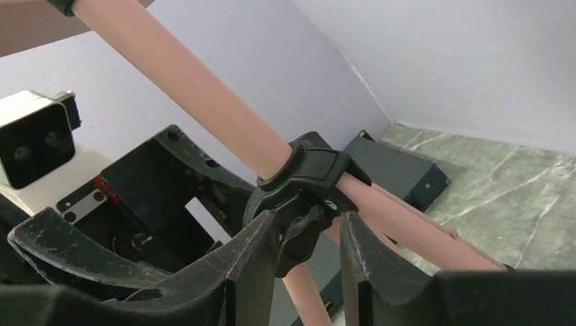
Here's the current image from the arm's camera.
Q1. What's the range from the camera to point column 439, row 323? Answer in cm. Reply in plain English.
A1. About 3.4 centimeters from the camera.

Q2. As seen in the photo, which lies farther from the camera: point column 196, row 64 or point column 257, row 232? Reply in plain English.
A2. Point column 196, row 64 lies farther out.

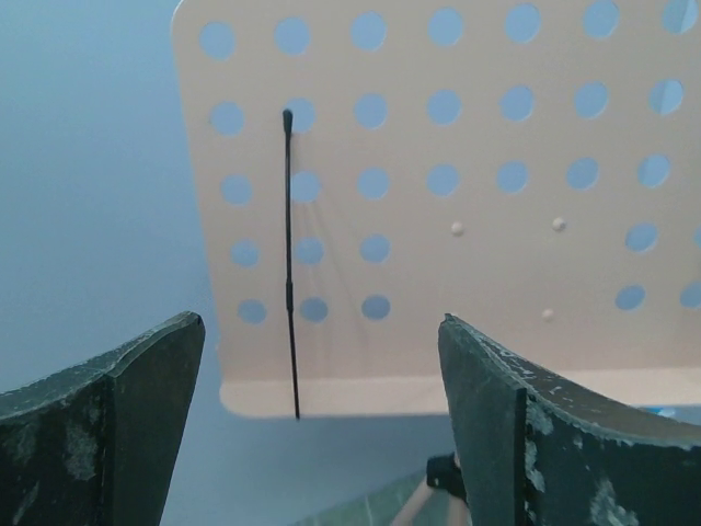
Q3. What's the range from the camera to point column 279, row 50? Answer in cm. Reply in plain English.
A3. About 27.2 centimeters from the camera.

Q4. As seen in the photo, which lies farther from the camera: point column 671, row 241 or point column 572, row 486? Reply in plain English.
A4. Point column 671, row 241 lies farther out.

